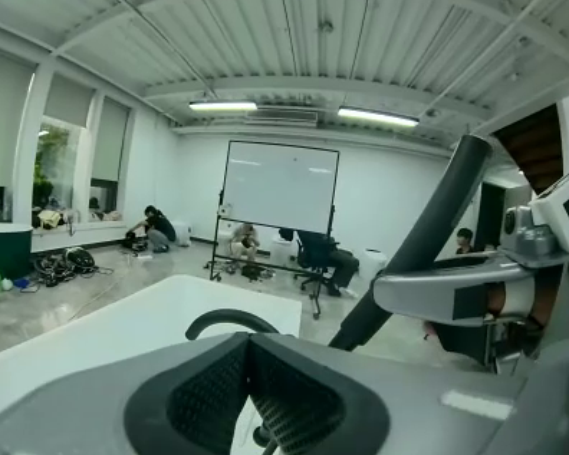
From where this photo was taken, how far away is the point at (243, 162) (centimetres)?
Answer: approx. 219 cm
Tell me the distance from the viewpoint to the point at (109, 237). Measure in centimetres.
Answer: approx. 283 cm
The point at (339, 49) closer than the point at (224, 105)?
Answer: yes
Estimate how far from the lens the point at (40, 233) is. Measure in centimetres.
Answer: approx. 165 cm
How far does the point at (104, 238) lie from the point of view of this shot (centimetres)?
Answer: approx. 273 cm
